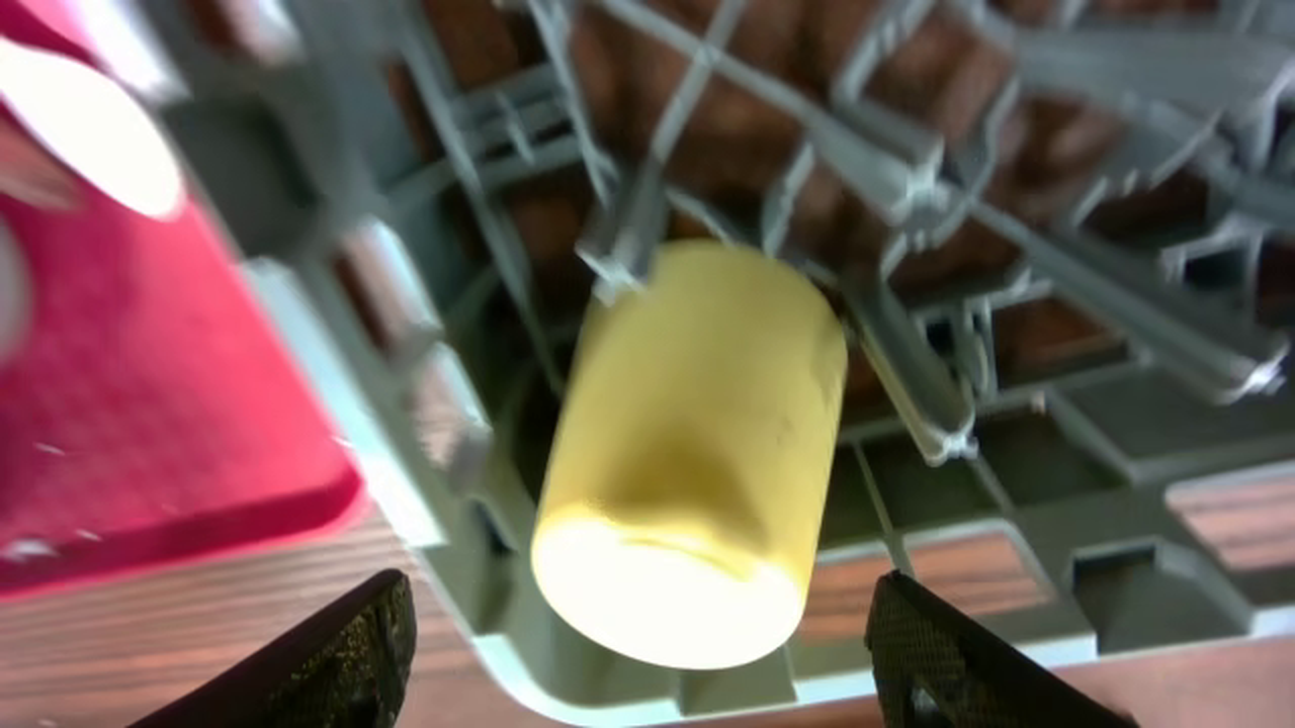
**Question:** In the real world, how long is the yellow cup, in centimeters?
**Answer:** 10.1 cm

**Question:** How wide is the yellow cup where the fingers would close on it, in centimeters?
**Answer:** 6.4 cm

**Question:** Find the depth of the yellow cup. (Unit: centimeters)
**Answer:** 13.6 cm

